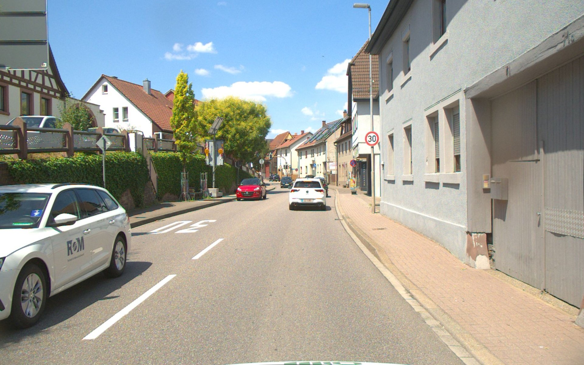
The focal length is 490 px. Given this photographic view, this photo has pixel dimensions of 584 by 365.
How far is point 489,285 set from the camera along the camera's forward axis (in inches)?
273

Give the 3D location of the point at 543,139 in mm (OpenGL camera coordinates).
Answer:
(3356, 518, -6674)

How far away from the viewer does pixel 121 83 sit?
167 ft

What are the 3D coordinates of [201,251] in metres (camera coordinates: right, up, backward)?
(-2.00, -1.44, -10.30)

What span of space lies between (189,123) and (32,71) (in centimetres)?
1809

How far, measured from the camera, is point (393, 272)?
27.3 ft

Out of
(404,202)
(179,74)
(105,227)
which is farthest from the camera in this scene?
(179,74)

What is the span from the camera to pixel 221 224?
16622mm

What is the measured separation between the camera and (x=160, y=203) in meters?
26.5

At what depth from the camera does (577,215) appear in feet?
19.0

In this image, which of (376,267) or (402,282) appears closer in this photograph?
(402,282)

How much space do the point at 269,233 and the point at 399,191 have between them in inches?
176

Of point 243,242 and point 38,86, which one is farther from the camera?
point 38,86

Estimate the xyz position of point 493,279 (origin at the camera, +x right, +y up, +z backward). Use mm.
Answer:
(2925, -1419, -7290)

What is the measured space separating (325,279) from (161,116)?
149ft

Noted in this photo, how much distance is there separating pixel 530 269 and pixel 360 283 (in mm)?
2461

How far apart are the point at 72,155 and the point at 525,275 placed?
14229 millimetres

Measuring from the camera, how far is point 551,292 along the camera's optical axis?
21.1 ft

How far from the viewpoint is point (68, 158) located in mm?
16187

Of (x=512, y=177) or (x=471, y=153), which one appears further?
(x=471, y=153)

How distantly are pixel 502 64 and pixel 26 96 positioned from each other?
31.2 meters

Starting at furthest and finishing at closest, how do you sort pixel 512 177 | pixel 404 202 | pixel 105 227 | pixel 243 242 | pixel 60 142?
pixel 60 142 → pixel 404 202 → pixel 243 242 → pixel 512 177 → pixel 105 227

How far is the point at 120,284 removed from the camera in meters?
7.33
